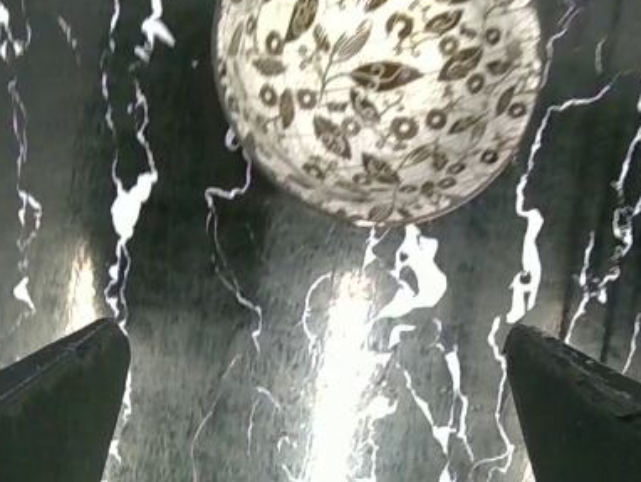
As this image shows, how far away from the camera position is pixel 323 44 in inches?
10.36

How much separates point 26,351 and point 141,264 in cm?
5.6

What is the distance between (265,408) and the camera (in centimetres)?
27.8

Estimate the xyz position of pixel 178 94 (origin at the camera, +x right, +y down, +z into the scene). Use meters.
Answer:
(-0.057, -0.058, 0.263)

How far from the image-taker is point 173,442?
27.1 cm

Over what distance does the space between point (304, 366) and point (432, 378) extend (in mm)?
59

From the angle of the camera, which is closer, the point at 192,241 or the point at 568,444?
the point at 568,444

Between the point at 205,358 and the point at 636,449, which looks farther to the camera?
the point at 205,358

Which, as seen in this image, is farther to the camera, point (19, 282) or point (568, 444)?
point (19, 282)

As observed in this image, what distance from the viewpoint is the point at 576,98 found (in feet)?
0.987

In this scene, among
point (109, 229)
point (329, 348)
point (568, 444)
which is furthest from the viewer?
point (329, 348)

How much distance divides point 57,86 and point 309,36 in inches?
3.92

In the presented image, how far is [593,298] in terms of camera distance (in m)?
0.309

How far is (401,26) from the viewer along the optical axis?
0.266 meters

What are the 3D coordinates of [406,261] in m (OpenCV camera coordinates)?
(0.038, 0.009, 0.288)

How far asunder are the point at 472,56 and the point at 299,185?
93 mm

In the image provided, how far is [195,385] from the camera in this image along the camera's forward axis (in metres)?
0.271

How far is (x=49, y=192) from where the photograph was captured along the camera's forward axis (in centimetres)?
25.5

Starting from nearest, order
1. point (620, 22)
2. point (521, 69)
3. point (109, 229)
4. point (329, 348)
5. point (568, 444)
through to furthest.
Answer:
point (568, 444) → point (521, 69) → point (109, 229) → point (329, 348) → point (620, 22)

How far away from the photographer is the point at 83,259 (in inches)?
10.19

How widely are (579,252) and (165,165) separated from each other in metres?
0.193

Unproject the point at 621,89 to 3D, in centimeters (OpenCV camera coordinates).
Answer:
(14.2, -7.1, 30.6)

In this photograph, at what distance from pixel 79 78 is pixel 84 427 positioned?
0.173 meters
